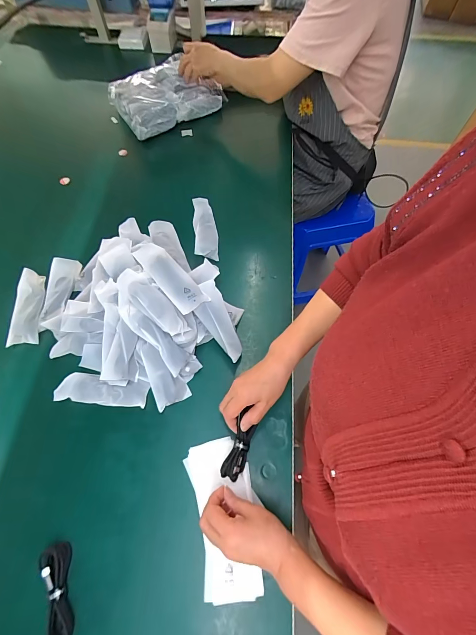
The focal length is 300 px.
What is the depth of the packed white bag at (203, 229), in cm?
66.3
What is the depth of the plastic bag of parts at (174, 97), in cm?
84.5
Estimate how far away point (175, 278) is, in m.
0.519
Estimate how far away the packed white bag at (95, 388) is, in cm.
51.3
